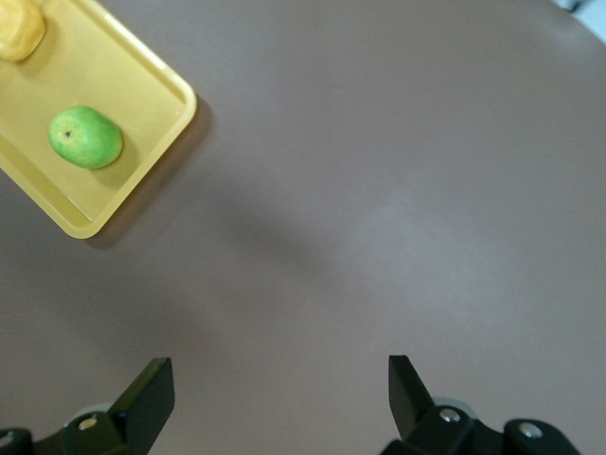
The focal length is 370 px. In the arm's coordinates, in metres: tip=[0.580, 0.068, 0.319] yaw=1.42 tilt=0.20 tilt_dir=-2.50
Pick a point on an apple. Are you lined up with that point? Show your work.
Apple: at (85, 137)
Where the gripper would land: (329, 279)
Gap right in the image: about -0.296 m
Gap up in the image: about 0.184 m
Image right, in the arm's axes = (cos(yaw), sin(yaw)) = (cos(1.42), sin(1.42)) = (0.150, 0.989)
Image up, in the arm's axes = (-sin(yaw), cos(yaw)) = (-0.989, 0.150)
Move = gap right * image right + gap up * image up = -0.296 * (0.150, 0.989) + 0.184 * (-0.989, 0.150) = (-0.226, -0.265) m
Goal = tip + move = (0.580, 0.068) + (-0.226, -0.265) = (0.354, -0.197) m
Length of the move = sqrt((-0.226)^2 + (-0.265)^2) = 0.348 m
Lined up (within 0.02 m)? 0.348 >= 0.02, so no
